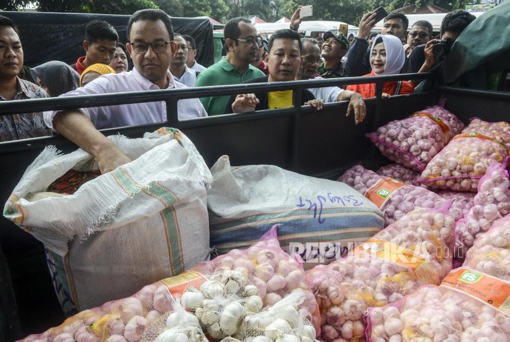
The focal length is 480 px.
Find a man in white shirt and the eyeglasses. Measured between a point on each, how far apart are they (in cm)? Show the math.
Man in white shirt: pixel (141, 78), depth ≈ 166.4 cm
Eyeglasses: pixel (153, 45), depth ≈ 165.2 cm
Offset across the image ≈ 12.0 cm
Depth offset = 166.4 - 165.2 = 1.2 cm
Total distance = √(offset across the image² + depth offset²) = √(12.0² + 1.2²) = 12.1 cm
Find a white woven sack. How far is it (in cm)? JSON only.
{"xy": [118, 217], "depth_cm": 116.6}
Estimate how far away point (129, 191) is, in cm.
117.4
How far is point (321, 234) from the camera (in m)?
1.472
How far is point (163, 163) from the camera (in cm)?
125.1
